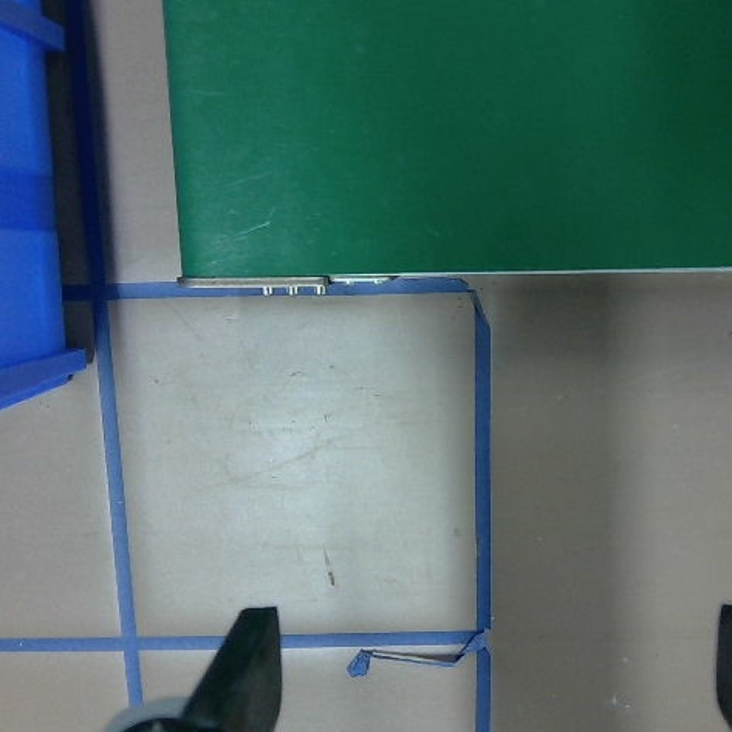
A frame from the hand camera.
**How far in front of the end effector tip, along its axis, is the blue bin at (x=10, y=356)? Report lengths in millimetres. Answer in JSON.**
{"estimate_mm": 234}

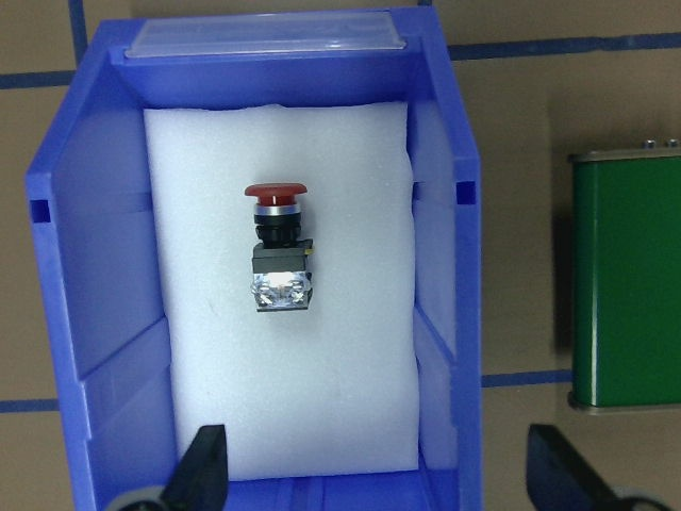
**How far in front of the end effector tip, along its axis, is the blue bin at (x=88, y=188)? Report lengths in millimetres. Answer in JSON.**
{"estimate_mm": 99}

